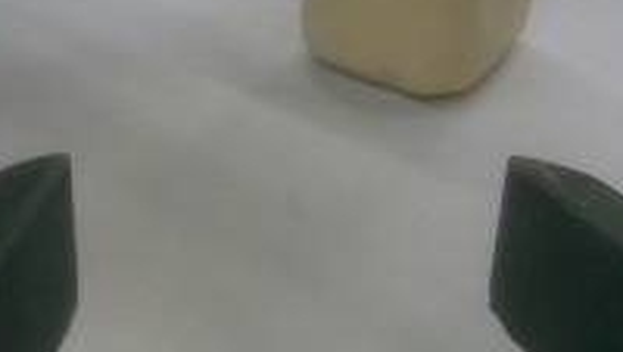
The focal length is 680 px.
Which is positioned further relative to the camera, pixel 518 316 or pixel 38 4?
pixel 38 4

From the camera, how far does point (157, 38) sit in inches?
13.37

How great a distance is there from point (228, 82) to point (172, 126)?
3.9 cm

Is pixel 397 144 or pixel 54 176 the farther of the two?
pixel 397 144

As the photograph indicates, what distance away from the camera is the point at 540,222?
0.10 metres

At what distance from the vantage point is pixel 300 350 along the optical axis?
204mm

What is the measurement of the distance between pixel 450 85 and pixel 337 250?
94mm

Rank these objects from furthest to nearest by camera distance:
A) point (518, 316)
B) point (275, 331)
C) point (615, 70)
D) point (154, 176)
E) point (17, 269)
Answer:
point (615, 70)
point (154, 176)
point (275, 331)
point (518, 316)
point (17, 269)

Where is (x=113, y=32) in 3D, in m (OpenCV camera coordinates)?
(-0.105, -0.076, 0.346)

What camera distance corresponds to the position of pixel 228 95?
30.3cm

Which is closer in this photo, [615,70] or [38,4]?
[615,70]

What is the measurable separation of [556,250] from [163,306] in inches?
5.81

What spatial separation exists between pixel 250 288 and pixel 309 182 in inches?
2.15

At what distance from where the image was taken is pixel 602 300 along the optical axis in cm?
8.6

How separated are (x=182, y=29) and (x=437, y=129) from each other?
146 millimetres

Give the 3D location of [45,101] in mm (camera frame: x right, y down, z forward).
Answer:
(-123, -35, 300)

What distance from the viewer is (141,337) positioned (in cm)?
20.6

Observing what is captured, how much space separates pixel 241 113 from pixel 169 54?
0.06 metres

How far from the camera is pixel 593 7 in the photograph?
0.35 m

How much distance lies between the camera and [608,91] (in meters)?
0.30

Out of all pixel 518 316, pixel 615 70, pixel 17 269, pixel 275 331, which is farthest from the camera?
pixel 615 70

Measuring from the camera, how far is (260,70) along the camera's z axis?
1.039 ft

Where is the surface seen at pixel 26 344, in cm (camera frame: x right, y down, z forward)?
(-3.3, 2.0, 7.5)
